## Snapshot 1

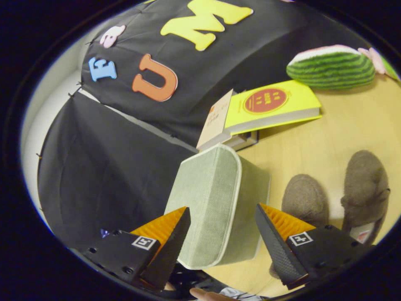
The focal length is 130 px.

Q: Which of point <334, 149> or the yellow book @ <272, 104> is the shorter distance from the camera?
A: point <334, 149>
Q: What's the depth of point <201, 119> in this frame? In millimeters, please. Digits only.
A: 826
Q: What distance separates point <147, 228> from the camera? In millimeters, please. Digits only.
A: 89
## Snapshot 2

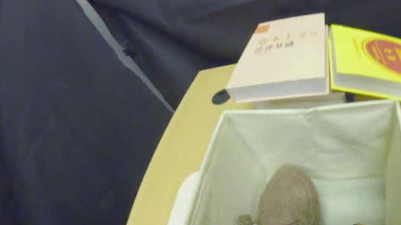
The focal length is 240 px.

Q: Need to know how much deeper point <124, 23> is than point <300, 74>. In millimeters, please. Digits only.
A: 449
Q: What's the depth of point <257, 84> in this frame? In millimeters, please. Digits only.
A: 353
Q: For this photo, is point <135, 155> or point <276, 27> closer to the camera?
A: point <276, 27>
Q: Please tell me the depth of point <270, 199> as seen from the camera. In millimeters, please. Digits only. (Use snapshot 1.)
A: 256
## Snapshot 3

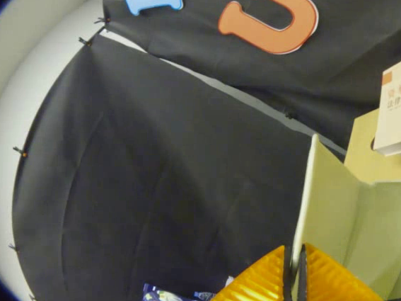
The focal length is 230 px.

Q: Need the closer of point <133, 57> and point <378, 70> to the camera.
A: point <378, 70>
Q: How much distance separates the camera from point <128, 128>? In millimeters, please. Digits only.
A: 1109
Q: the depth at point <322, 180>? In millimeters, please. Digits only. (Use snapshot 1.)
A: 170
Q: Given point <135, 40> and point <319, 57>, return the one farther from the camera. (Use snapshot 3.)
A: point <135, 40>
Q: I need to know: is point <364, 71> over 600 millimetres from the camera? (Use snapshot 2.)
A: No.
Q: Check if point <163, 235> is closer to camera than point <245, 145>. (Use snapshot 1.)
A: Yes.
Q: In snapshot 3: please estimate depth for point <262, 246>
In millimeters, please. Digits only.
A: 959
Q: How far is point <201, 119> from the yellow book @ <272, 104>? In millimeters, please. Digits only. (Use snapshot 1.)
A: 554
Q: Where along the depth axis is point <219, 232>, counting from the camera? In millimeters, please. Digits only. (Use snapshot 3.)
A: 1026
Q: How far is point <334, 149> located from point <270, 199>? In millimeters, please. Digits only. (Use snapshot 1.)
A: 197
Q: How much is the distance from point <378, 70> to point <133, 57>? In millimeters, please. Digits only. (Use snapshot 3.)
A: 1083
